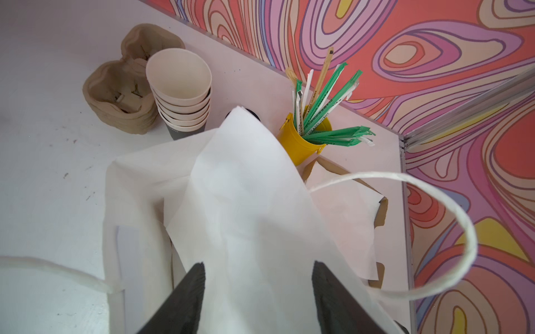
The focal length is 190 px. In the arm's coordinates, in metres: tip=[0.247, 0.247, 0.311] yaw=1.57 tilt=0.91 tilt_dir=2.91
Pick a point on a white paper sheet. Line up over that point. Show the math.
White paper sheet: pixel (346, 203)
Where the gripper would land: (215, 259)
Offset right in the image ≈ 0.292 m
Offset up in the image ≈ 0.113 m
Image right, in the arm's axes = (cos(yaw), sin(yaw)) = (cos(1.57), sin(1.57)) = (0.001, 1.000)
Image up, in the arm's axes = (-sin(yaw), cos(yaw)) = (-1.000, 0.001)
Move = offset right × image right + offset up × image up = 0.292 × (0.001, 1.000) + 0.113 × (-1.000, 0.001) = (-0.113, 0.292) m
Target = tip + move = (0.247, 0.247) + (-0.113, 0.292) = (0.134, 0.539) m
Length of the move = √((-0.113)² + 0.292²) = 0.313 m
Lined up to begin with (within 0.02 m)? 0.313 ≥ 0.02, so no
